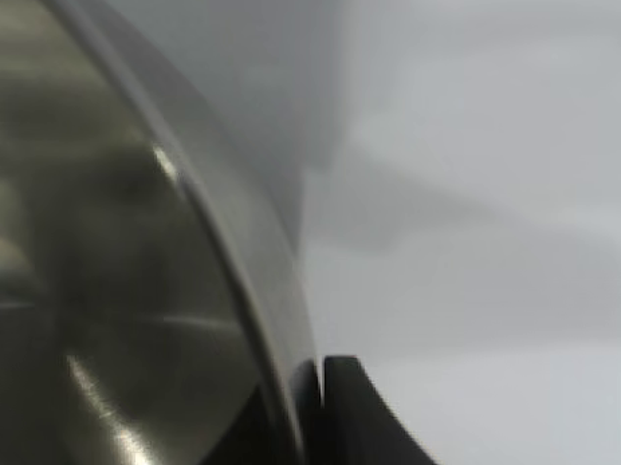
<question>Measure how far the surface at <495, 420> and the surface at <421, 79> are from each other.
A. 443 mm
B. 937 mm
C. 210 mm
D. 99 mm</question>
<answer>D</answer>
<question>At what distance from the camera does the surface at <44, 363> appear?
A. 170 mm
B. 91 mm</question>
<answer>A</answer>
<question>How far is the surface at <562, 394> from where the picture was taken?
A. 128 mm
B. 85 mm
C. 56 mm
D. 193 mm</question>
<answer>D</answer>
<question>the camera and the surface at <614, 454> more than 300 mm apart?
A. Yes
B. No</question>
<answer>B</answer>
